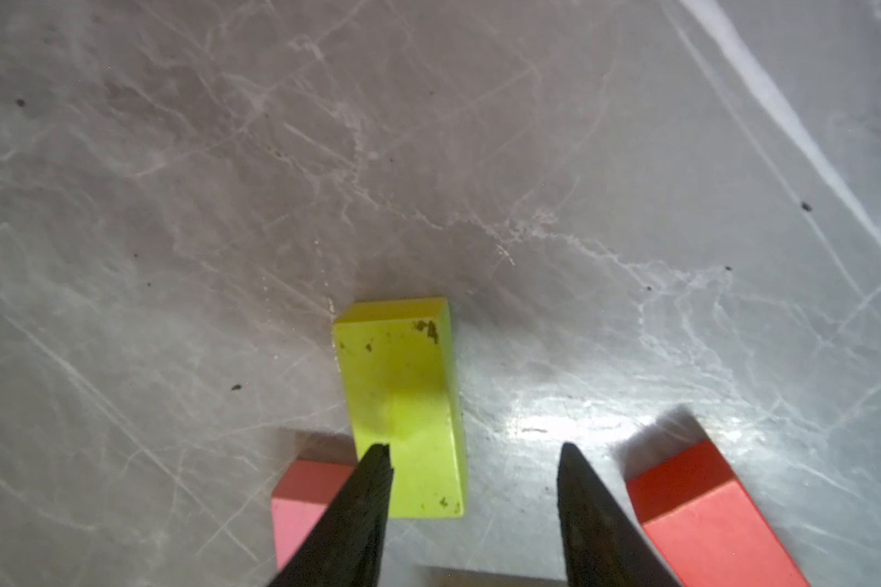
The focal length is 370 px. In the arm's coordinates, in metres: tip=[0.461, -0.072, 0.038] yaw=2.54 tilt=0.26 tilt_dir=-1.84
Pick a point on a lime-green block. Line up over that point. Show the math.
Lime-green block: at (393, 341)
Going straight down, the gripper lands at: (476, 407)
Error right in the image ≈ -0.021 m
Error up in the image ≈ 0.028 m
Image right, in the arm's axes = (cos(yaw), sin(yaw)) = (cos(2.54), sin(2.54)) = (-0.824, 0.566)
Image up, in the arm's axes = (-sin(yaw), cos(yaw)) = (-0.566, -0.824)
Move = error right · image right + error up · image up = -0.021 · (-0.824, 0.566) + 0.028 · (-0.566, -0.824) = (0.001, -0.035) m
New position = tip + move = (0.461, -0.072) + (0.001, -0.035) = (0.462, -0.107) m
Length of the move = √(0.001² + (-0.035)²) = 0.035 m
Lined up already (within 0.02 m)? 0.035 ≥ 0.02, so no
